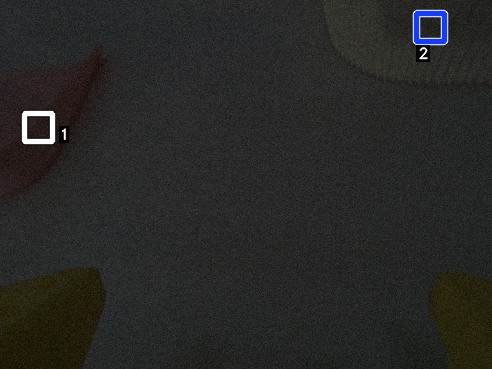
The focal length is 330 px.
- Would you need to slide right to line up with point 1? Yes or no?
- No
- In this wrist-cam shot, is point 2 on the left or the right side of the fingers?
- Right
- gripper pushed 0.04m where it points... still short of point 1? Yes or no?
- Yes
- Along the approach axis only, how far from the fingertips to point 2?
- 0.100m
